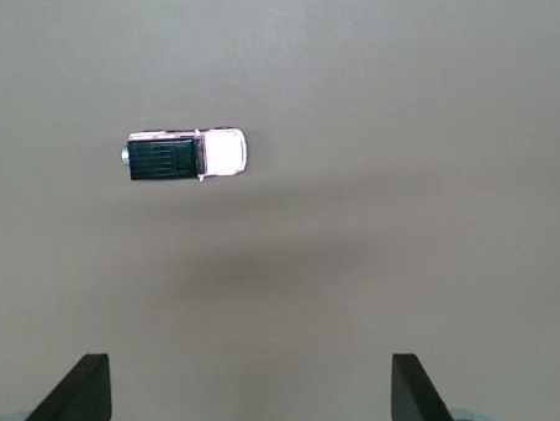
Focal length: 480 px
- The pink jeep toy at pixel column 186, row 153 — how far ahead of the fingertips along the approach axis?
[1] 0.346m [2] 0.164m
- 1
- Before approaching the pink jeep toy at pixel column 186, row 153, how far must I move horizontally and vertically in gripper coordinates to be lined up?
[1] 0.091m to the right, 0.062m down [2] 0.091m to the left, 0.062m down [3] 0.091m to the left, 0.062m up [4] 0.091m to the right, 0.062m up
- 3
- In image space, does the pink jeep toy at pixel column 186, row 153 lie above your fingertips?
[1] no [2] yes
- 2
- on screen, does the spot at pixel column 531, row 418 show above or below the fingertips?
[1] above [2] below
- 2
